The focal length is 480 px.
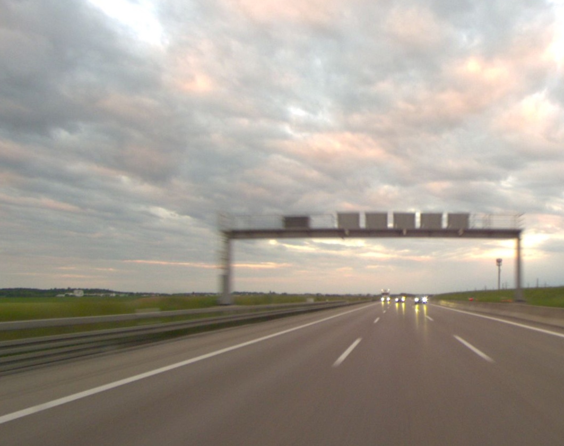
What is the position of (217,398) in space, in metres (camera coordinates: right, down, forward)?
(-1.05, 2.99, 8.38)

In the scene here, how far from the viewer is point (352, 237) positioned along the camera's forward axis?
32.2m

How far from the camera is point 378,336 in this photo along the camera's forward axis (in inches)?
717

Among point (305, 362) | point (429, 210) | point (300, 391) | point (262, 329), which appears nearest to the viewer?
point (300, 391)

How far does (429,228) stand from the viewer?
101 ft

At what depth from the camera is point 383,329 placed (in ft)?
73.8

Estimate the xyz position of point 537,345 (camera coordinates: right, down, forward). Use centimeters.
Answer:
(769, 358, 1299)

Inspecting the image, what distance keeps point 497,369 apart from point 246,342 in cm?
1116

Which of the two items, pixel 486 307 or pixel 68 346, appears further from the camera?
pixel 486 307

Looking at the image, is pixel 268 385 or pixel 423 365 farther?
pixel 423 365

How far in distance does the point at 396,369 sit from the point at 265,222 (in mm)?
24614

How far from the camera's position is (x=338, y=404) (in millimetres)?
7156

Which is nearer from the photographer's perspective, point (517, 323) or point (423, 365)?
point (423, 365)

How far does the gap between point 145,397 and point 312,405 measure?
10.9ft

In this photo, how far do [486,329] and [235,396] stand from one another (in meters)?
14.5

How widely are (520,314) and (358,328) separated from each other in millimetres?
9647

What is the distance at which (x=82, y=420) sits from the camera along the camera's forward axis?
7414 mm

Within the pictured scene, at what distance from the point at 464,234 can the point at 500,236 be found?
7.91 ft

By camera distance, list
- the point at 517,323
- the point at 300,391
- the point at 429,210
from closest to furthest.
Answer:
the point at 300,391, the point at 517,323, the point at 429,210

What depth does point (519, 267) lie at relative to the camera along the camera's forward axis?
29154 millimetres

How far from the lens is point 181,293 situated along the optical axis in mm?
29860

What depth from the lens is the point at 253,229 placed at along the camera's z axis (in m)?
33.5

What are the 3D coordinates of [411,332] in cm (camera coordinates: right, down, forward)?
(553, 454, 1947)
